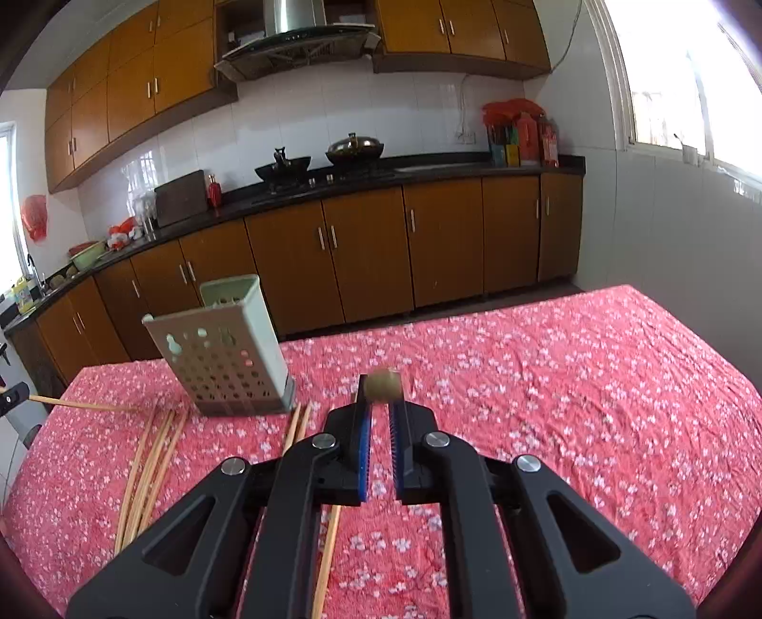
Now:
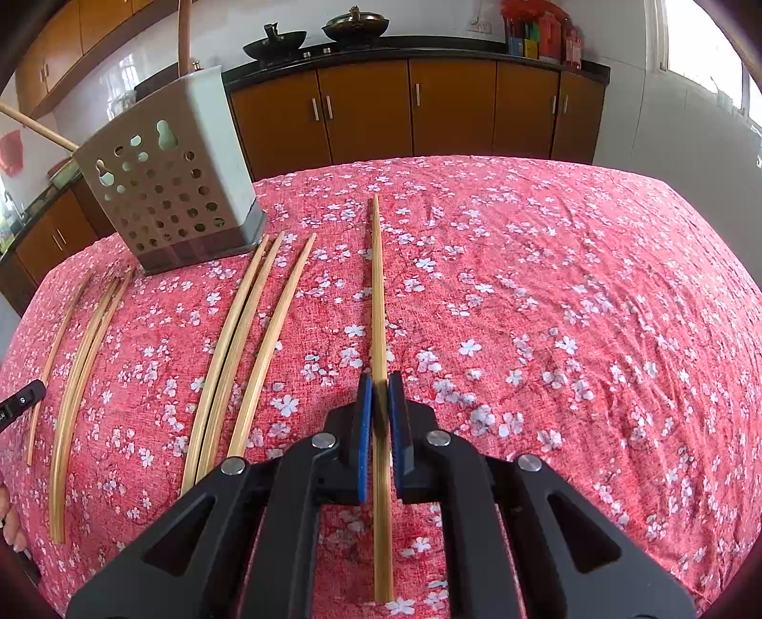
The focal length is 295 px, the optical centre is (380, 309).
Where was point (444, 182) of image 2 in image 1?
[425, 353]
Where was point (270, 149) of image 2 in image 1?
[283, 278]
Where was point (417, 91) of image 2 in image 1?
[412, 216]
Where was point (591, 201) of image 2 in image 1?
[544, 346]
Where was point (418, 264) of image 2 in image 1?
hidden
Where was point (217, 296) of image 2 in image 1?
[268, 446]
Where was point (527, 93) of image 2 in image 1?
[512, 203]
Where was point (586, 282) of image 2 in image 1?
[521, 428]
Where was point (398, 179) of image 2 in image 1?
[391, 353]
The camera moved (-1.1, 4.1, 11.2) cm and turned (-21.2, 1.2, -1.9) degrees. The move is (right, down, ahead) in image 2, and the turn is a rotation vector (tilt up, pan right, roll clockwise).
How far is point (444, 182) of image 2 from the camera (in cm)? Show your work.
Match in image 1: (425, 353)
Lens distortion: too large to triangulate
Depth by eye ≈ 25.9 cm
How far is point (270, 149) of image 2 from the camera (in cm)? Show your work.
Match in image 1: (283, 278)
Lens distortion: too large to triangulate
Depth by eye ≈ 111.5 cm
